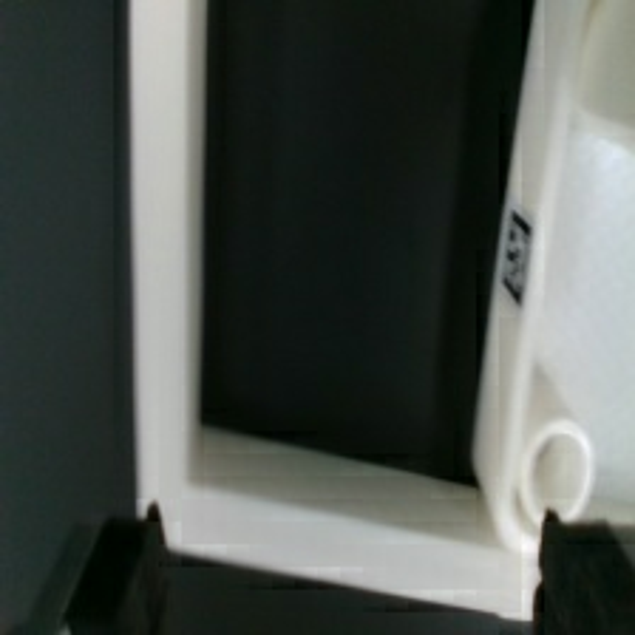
I'd like to know the distance between the surface at column 389, row 548 and the surface at column 250, row 80. Use a full sentence.
Between the surface at column 389, row 548 and the surface at column 250, row 80, the distance is 0.140 metres.

Calculate the distance from the surface at column 9, row 256 to the surface at column 63, row 463. Use a full sentence.
A string stretched from the surface at column 9, row 256 to the surface at column 63, row 463 would measure 0.064 metres.

Tell me the distance between the camera and the surface at column 63, row 463. Use a full sentence.
The surface at column 63, row 463 lies at roughly 0.233 metres from the camera.

